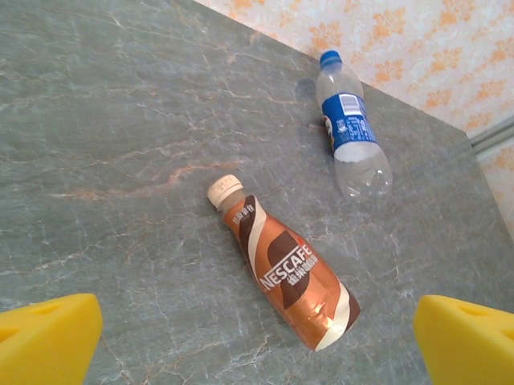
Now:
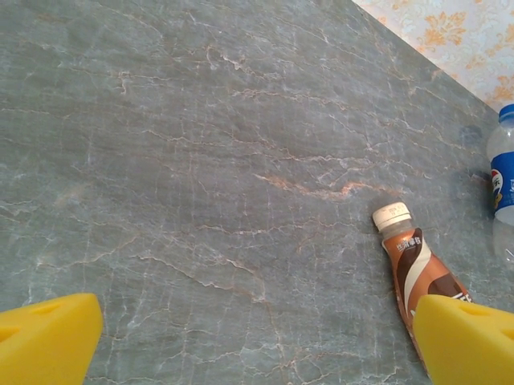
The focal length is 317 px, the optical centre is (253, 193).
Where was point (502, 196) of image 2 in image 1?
[334, 138]
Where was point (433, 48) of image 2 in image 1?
[243, 12]
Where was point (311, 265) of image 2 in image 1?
[146, 270]
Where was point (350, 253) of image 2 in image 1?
[192, 242]
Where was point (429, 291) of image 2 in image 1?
[268, 254]
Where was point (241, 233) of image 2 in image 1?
[45, 267]
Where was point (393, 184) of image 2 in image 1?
[228, 156]
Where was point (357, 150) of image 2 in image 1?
[179, 133]
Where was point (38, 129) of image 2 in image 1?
out of view
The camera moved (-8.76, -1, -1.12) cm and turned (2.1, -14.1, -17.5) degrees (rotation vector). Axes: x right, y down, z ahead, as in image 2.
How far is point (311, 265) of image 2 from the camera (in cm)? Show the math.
In image 1: (146, 270)
Lens distortion: small
With the camera's turn undone = (146, 270) rotated by (-2.1, 14.1, 17.5) degrees = (208, 255)
Shift in x = 208 - 311 = -103 px
Pixels from centre = 208 - 253 = -45 px
Depth = (focal length * move right - pixels from centre * move ahead) / shift = (317 * (-8.76) - (-45) * (-1.12)) / (-103) = (-2776.92 - 50.4) / (-103) = -2827.32 / (-103) = 27.4 cm
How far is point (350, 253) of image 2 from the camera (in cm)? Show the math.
In image 1: (192, 242)
Lens distortion: small
With the camera's turn undone = (192, 242) rotated by (-2.1, 14.1, 17.5) degrees = (256, 244)
Shift in x = 256 - 350 = -94 px
Pixels from centre = 256 - 253 = 3 px
Depth = (focal length * move right - pixels from centre * move ahead) / shift = (317 * (-8.76) - 3 * (-1.12)) / (-94) = (-2776.92 - (-3.36)) / (-94) = -2773.56 / (-94) = 29.5 cm
